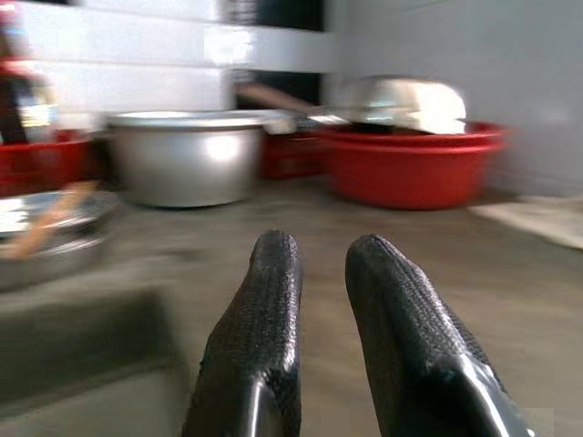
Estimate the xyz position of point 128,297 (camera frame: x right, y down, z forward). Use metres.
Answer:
(-0.145, 0.073, 0.326)

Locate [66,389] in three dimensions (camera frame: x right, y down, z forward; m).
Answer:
(-0.202, 0.156, 0.327)

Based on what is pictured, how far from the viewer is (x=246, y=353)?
5.8cm

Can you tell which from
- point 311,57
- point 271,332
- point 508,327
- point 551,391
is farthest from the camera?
point 311,57

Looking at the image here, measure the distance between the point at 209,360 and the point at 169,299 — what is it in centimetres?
28.2

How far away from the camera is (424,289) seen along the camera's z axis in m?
0.071

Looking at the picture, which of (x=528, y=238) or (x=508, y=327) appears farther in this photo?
(x=528, y=238)

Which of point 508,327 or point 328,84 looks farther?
point 328,84

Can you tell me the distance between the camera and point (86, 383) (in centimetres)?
33.4

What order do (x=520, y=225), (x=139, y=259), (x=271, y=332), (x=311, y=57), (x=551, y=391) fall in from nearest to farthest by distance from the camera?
(x=271, y=332) → (x=551, y=391) → (x=139, y=259) → (x=520, y=225) → (x=311, y=57)

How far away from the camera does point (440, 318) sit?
64mm

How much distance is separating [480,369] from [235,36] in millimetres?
930

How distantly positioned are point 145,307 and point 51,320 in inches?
2.85

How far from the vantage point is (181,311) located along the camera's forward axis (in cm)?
30.3

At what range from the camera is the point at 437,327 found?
0.062 meters

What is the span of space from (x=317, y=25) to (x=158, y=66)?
40.0 cm

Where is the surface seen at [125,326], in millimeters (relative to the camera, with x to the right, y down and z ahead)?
(-150, 101, 330)

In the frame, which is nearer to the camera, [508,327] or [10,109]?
[508,327]

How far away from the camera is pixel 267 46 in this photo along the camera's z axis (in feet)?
2.922

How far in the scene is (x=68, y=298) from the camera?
1.044ft

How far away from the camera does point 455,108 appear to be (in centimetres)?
53.0

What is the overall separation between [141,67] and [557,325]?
0.853 m

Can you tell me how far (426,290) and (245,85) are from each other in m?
0.898
